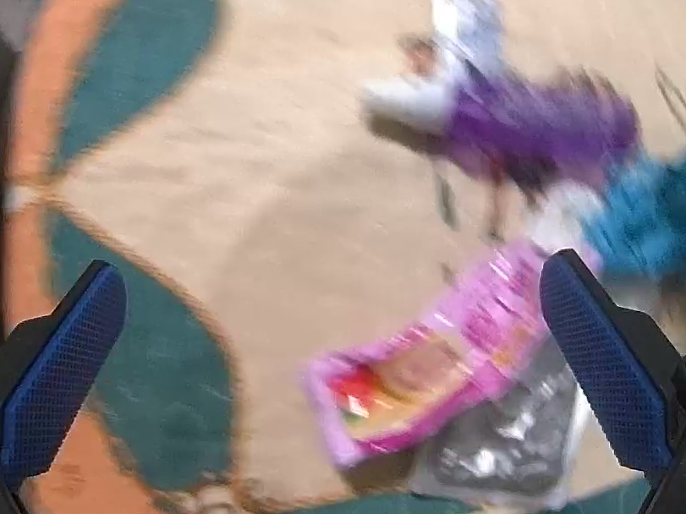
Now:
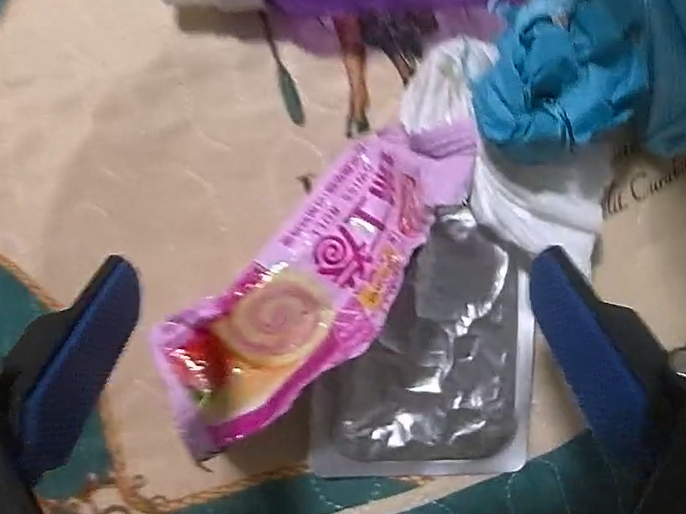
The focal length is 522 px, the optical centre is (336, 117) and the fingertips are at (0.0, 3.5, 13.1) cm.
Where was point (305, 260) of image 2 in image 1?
[459, 328]
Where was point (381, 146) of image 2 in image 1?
[521, 257]
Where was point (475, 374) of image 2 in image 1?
[546, 429]
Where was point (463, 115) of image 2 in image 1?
[573, 243]
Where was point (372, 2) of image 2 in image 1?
[519, 147]
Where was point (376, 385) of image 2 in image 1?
[474, 427]
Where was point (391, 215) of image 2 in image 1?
[525, 307]
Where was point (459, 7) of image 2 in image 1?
[576, 160]
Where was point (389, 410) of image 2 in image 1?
[479, 447]
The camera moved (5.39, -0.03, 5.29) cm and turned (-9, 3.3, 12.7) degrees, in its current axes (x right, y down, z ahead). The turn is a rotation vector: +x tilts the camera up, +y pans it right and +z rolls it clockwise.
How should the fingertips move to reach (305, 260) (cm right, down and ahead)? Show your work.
Match in image 1: (459, 328)
Lens distortion: too large to triangulate
Estimated depth ≈ 13.0 cm
Right of the camera = (x - centre x) · depth / focal length = (305 - 336) · 13.0 / 522 = -0.8 cm
Down from the camera = (y - centre y) · depth / focal length = (260 - 117) · 13.0 / 522 = 3.6 cm
From the fingertips = (right, down, depth) - fingertips = (-0.8, 3.6, 13.0) - (0.0, 3.5, 13.1) = (-0.8, 0.1, -0.1) cm
Is that point where the fingertips would close? yes
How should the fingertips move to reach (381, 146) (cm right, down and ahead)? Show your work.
Match in image 1: (521, 257)
Lens distortion: too large to triangulate
Estimated depth ≈ 14.9 cm
Right of the camera = (x - centre x) · depth / focal length = (381 - 336) · 14.9 / 522 = 1.3 cm
Down from the camera = (y - centre y) · depth / focal length = (146 - 117) · 14.9 / 522 = 0.8 cm
From the fingertips = (right, down, depth) - fingertips = (1.3, 0.8, 14.9) - (0.0, 3.5, 13.1) = (1.3, -2.7, 1.8) cm
Is that point where the fingertips would close? no
